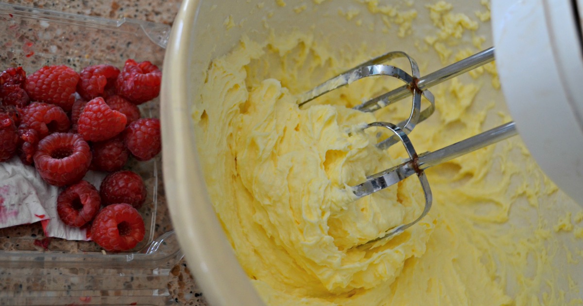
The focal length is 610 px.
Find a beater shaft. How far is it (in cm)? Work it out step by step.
Pixel: (433, 159)
Opposite edges: (352, 190), (515, 126)
Size in pixels = √((515 - 352)² + (190 - 126)²) = 175 px
True size ≈ 6.6 cm
Distance = focal length × true size / size in pixels = 610 × 6.6 / 175 = 23.0 cm
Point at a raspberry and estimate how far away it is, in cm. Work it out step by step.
Pixel: (62, 158)
Opposite edges: (35, 166), (90, 150)
Size in pixels = √((90 - 35)² + (166 - 150)²) = 57 px
True size ≈ 2.3 cm
Distance = focal length × true size / size in pixels = 610 × 2.3 / 57 = 24.6 cm
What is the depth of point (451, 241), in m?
0.280
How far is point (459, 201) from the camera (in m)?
0.299
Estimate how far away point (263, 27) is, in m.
0.274
